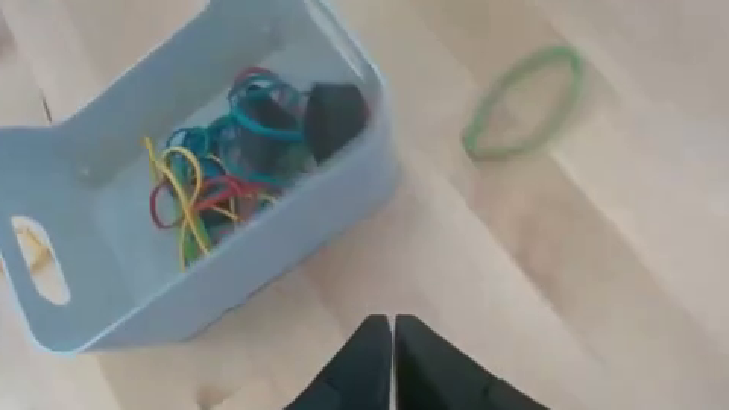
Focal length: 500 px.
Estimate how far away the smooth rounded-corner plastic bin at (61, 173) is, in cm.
27.9
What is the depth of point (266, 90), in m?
0.277
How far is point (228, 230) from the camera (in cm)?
28.4
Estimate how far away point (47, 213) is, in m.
0.280
